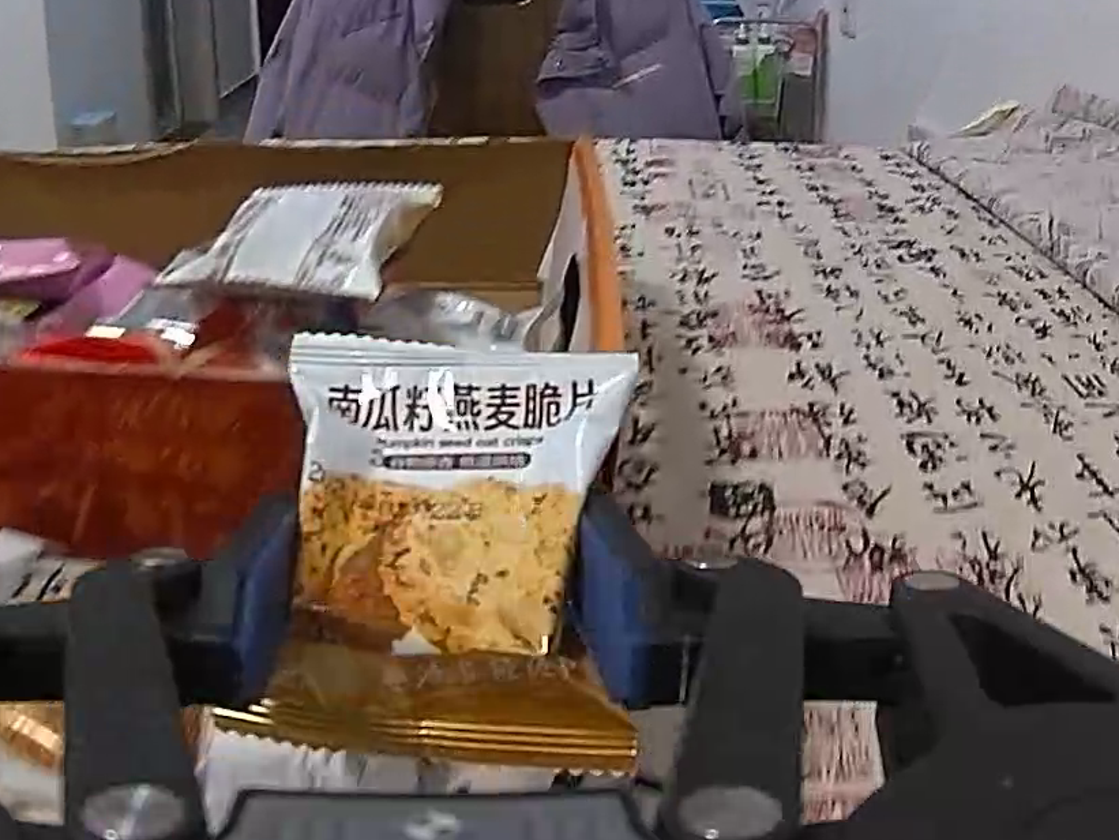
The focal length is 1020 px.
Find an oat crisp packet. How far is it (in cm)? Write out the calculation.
Pixel: (449, 494)
Edges: (302, 492), (581, 504)
Span in pixels = sqrt((581 - 302)^2 + (504 - 492)^2) = 279 px
True span: about 4.0 cm
Depth = focal length * true span / span in pixels = 1020 * 4.0 / 279 = 14.6 cm
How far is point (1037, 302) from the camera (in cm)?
42.3
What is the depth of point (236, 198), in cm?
45.5
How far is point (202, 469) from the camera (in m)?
0.242
